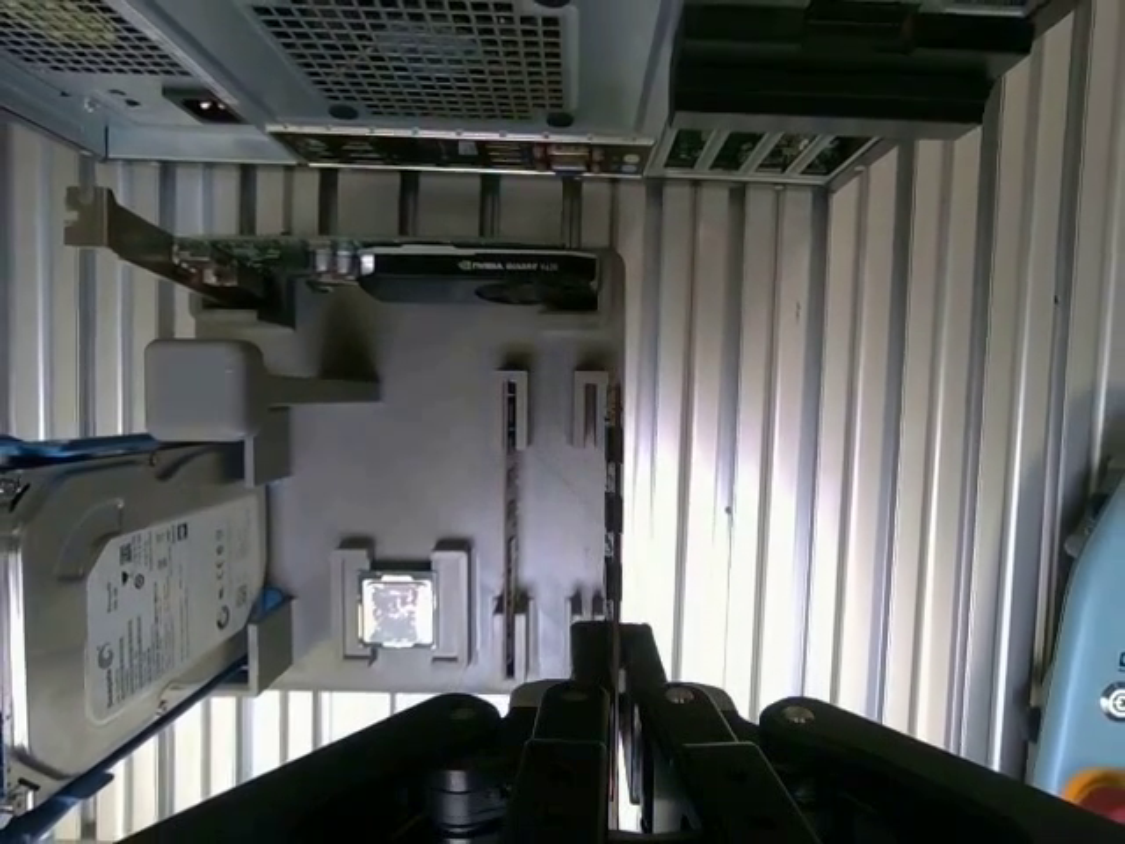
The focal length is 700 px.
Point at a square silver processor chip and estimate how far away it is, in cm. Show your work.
Pixel: (396, 602)
Edge pixels: (361, 611), (435, 611)
Size in pixels = 435 - 361 = 74 px
Physical size ≈ 3.5 cm
Depth = focal length · physical size / size in pixels = 700 · 3.5 / 74 = 33.1 cm
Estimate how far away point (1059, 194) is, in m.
0.329
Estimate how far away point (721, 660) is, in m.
0.346
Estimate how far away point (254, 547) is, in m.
0.318
